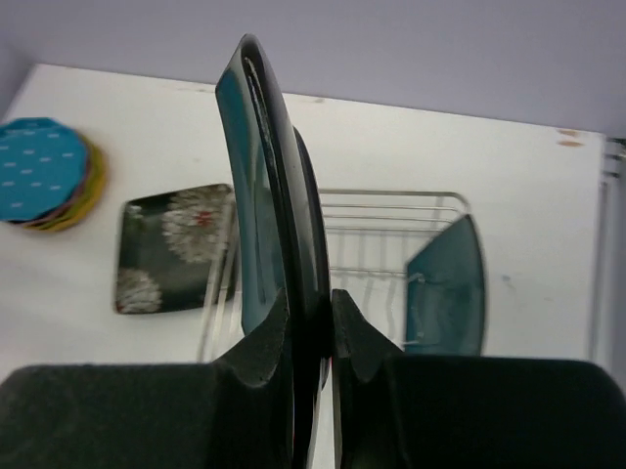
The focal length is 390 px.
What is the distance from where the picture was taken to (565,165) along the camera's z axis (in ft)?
1.818

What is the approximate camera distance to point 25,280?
2.134 feet

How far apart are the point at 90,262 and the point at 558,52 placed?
0.747 metres

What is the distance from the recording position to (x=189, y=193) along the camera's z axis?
24.34 inches

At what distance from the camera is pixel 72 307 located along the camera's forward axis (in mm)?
618

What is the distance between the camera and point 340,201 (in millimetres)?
596

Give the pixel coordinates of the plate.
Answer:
(277,186)

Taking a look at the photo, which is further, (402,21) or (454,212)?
(454,212)

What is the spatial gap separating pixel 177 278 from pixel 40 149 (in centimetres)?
35.1

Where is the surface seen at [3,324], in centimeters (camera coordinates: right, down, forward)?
(-52.1, 14.6, 63.0)

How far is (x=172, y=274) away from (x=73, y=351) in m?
0.201

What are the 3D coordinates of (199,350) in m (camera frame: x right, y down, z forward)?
(-0.171, 0.163, 0.552)

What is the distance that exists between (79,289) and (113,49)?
17.53 inches

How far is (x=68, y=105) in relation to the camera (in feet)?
2.520

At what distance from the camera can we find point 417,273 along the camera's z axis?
0.487 metres

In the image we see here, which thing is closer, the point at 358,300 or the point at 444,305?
the point at 444,305

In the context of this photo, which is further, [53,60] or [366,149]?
[53,60]

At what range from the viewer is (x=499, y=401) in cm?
3.2
